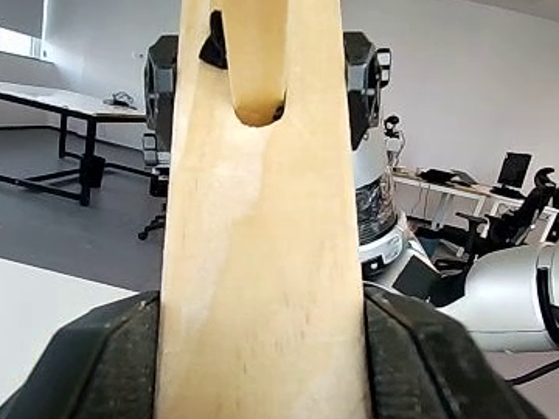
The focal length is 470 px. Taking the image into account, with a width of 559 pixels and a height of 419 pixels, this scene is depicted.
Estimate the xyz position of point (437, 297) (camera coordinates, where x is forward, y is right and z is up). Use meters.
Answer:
(0.349, 0.115, -0.065)

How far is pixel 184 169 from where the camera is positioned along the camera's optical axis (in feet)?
0.312

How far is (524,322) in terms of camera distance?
318 millimetres

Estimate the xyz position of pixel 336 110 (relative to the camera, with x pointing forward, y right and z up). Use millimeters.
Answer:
(101, 11, 20)

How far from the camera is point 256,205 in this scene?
9.1 centimetres

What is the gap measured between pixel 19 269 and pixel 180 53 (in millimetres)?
668

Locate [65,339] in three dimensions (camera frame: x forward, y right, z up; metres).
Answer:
(0.067, -0.032, -0.019)

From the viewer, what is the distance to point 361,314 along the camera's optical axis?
8.6 centimetres

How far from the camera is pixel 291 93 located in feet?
0.329

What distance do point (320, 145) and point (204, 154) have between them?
2.3 centimetres

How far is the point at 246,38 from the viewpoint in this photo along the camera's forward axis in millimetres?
84

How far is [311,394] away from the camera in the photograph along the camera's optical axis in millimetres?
78

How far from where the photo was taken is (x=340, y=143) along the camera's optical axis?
3.87 inches

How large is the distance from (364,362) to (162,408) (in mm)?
37

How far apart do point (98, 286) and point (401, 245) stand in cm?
49.4

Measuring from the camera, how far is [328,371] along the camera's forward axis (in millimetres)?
80

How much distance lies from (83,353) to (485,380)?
0.179ft

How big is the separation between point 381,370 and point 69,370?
0.050 m
